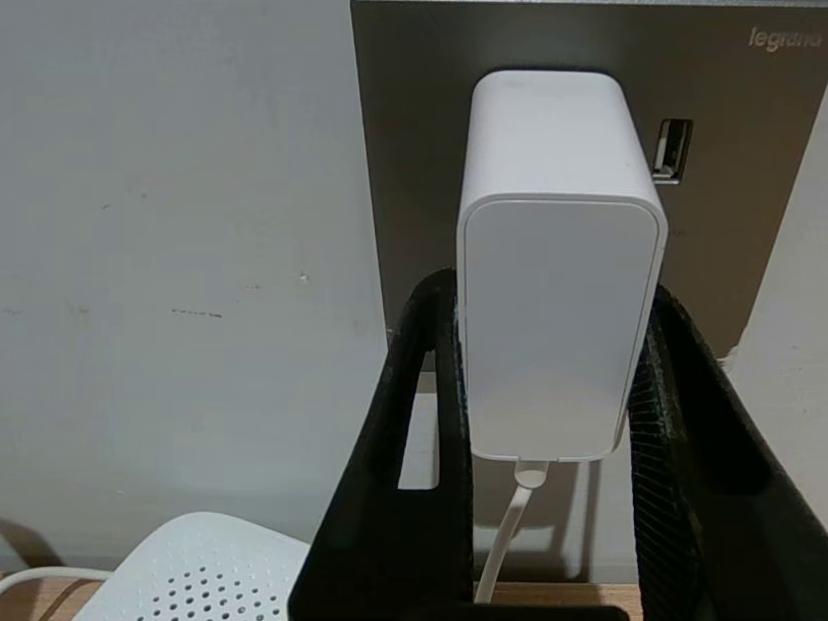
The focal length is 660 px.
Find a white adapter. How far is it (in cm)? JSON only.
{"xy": [563, 217], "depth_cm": 8.8}
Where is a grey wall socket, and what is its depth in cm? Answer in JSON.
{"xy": [717, 56], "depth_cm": 12.0}
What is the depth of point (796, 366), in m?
0.187
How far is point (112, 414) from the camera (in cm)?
18.9
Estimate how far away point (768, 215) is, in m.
0.142
